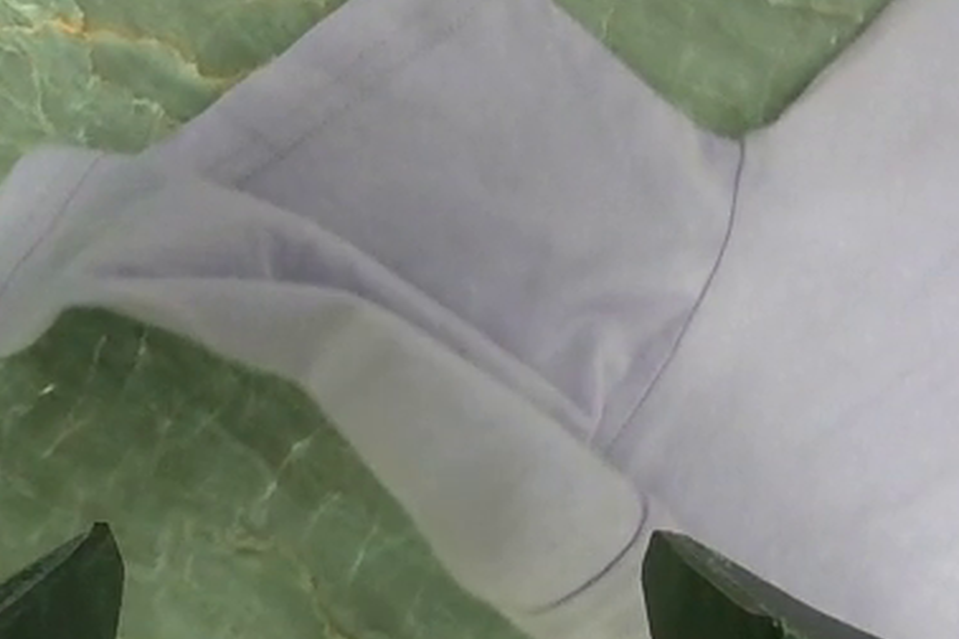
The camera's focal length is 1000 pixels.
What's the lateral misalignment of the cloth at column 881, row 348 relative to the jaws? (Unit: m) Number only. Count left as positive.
-0.128
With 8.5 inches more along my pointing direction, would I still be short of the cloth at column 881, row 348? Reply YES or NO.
NO
